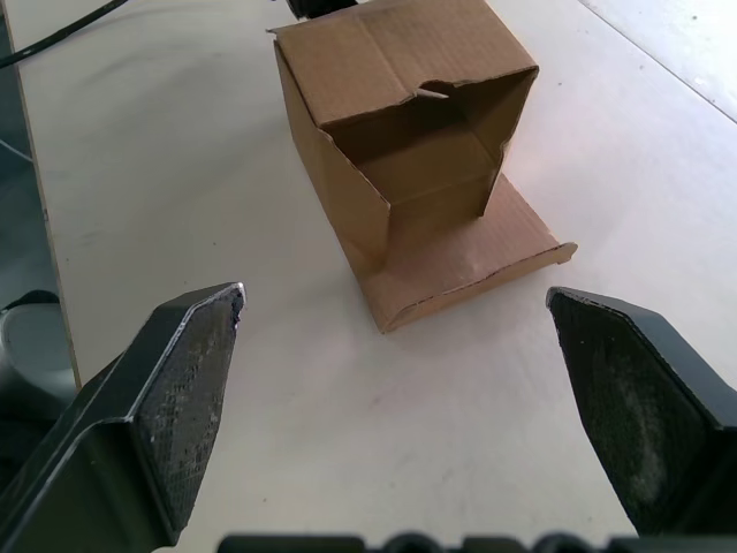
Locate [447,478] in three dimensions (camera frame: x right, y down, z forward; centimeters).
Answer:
(2.9, 7.6, 16.8)

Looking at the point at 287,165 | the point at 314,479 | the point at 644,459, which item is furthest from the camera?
the point at 287,165

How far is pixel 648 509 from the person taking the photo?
6.8 cm

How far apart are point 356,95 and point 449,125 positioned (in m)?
0.070

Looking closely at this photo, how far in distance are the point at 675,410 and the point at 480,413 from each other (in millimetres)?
122

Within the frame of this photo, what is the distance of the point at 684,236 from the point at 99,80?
0.344 meters

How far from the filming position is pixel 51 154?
25.4 centimetres

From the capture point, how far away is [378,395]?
0.608 ft

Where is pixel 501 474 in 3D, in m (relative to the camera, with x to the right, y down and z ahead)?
(0.049, 0.074, 0.167)

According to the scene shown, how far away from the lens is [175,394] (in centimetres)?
6.7

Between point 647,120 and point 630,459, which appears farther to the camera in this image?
point 647,120

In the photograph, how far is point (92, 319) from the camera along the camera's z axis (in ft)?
0.678

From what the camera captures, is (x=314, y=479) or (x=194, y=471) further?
(x=314, y=479)

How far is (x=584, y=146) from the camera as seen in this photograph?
0.248 m

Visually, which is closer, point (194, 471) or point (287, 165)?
point (194, 471)

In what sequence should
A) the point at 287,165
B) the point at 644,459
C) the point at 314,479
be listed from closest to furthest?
1. the point at 644,459
2. the point at 314,479
3. the point at 287,165

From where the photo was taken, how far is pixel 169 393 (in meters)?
0.065

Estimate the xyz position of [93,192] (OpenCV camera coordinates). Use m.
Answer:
(-0.148, -0.044, 0.241)

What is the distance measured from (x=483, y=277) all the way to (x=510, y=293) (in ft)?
0.050

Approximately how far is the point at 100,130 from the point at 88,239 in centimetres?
7.5

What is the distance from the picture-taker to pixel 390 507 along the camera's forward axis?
164 mm

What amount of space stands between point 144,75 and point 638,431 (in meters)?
0.315

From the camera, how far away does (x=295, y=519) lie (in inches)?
6.45
